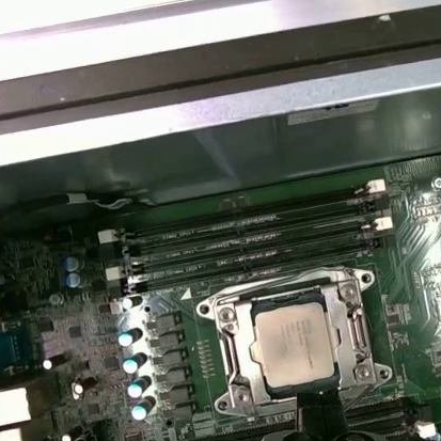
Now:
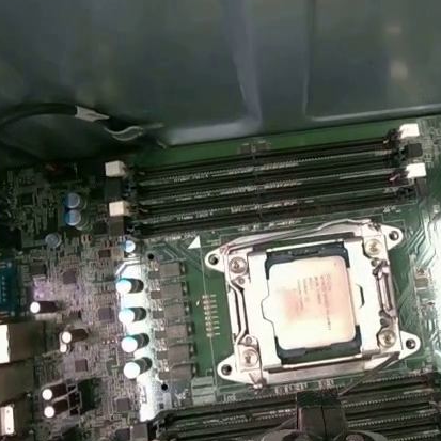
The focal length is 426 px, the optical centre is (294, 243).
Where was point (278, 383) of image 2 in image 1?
[268, 415]
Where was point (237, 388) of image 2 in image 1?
[233, 420]
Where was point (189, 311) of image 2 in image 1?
[186, 356]
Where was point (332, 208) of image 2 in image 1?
[309, 256]
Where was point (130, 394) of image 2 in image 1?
[139, 431]
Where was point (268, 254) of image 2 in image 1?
[253, 303]
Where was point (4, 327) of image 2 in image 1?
[23, 390]
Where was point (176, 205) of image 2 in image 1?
[167, 262]
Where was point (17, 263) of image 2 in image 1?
[26, 321]
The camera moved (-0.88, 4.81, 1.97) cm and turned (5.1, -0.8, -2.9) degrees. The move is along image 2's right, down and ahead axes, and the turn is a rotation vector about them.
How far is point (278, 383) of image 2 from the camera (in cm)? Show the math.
In image 1: (268, 415)
Lens distortion: small
Without the rotation = (268, 415) rotated by (-5.1, 0.8, 2.9) degrees = (263, 459)
Disparity in y = 459 - 383 = 76 px
Pixels from centre = 459 - 243 = 216 px
Depth = (focal length * move down - pixels from centre * move ahead) / disparity = (426 * 4.81 - 216 * 1.97) / 76 = (2049.06 - 425.52) / 76 = 1623.54 / 76 = 21.4 cm
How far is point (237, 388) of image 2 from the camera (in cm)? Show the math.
In image 1: (233, 420)
Lens distortion: small
Without the rotation = (233, 420) rotated by (-5.1, 0.8, 2.9) degrees = (226, 462)
Disparity in y = 462 - 388 = 74 px
Pixels from centre = 462 - 243 = 219 px
Depth = (focal length * move down - pixels from centre * move ahead) / disparity = (426 * 4.81 - 219 * 1.97) / 74 = (2049.06 - 431.43) / 74 = 1617.63 / 74 = 21.9 cm
